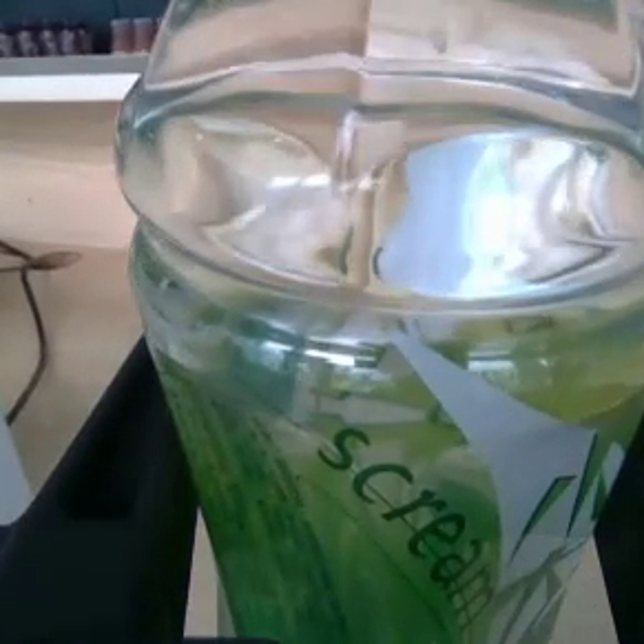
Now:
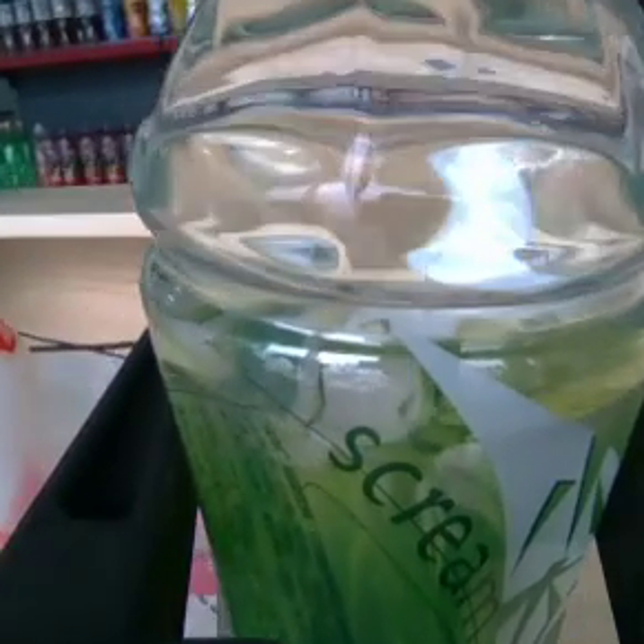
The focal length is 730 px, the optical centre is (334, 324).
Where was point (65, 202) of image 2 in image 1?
out of view
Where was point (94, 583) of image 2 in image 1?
on the gripper
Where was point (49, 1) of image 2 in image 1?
out of view
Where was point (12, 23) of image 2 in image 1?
out of view
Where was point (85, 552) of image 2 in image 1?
on the gripper
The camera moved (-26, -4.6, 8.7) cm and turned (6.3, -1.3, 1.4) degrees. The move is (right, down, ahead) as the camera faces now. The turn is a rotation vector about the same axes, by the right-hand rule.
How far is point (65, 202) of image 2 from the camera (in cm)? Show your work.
Same point in image 1: out of view, so can't triangulate
Estimated depth ≈ 62.7 cm
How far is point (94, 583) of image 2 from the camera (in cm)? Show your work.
Same point in image 1: it moves with the camera, so can't triangulate
Estimated depth ≈ 7.1 cm
